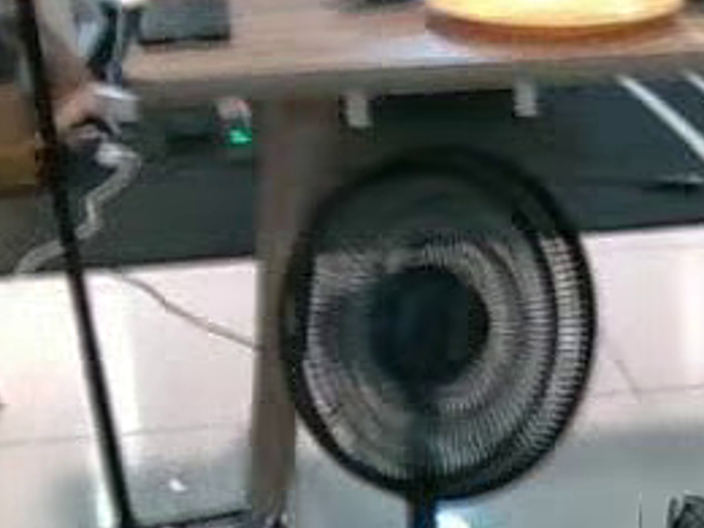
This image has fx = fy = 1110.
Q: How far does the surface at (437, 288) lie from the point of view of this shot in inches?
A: Around 38.2 inches.
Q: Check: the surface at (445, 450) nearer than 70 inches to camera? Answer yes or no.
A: Yes
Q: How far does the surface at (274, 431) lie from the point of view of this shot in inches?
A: I'd say 38.9 inches.
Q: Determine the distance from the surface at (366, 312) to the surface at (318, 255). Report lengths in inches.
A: Close to 2.6 inches.
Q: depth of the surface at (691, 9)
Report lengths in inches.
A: Approximately 37.0 inches.
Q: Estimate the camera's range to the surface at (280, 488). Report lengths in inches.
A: It's roughly 39.6 inches from the lens.
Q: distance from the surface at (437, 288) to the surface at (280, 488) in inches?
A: ~9.2 inches
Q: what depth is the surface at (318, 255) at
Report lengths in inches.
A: Approximately 37.3 inches.
